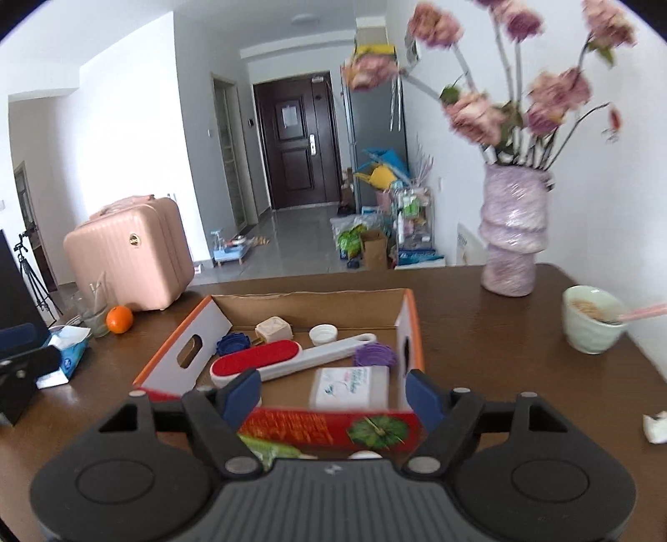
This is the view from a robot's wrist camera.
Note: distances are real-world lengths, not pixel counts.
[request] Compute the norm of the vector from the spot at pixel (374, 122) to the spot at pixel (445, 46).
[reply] 260 centimetres
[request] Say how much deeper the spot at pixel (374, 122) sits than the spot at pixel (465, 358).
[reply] 212 centimetres
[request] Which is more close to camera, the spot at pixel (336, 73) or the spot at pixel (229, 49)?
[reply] The spot at pixel (229, 49)
